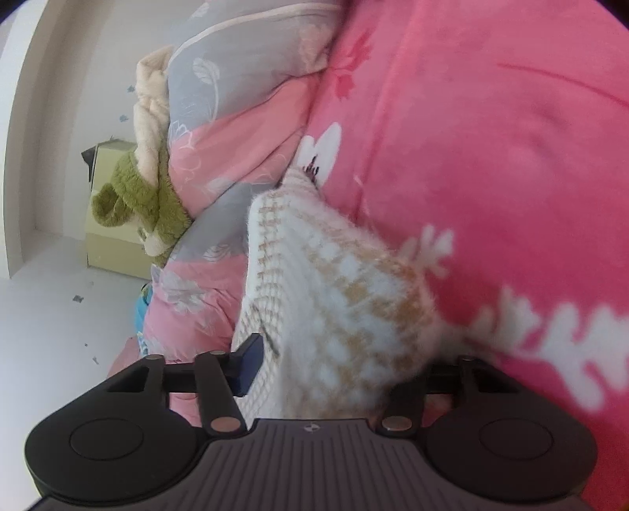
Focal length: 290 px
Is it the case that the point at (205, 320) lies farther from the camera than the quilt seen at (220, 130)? Yes
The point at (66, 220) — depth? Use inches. 79.6 in
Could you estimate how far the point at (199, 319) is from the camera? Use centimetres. 54.0 cm
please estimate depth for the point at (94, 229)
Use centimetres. 175.0 cm
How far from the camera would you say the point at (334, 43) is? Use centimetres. 37.0 cm
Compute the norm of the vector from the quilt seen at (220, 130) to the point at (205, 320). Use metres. 0.347 m
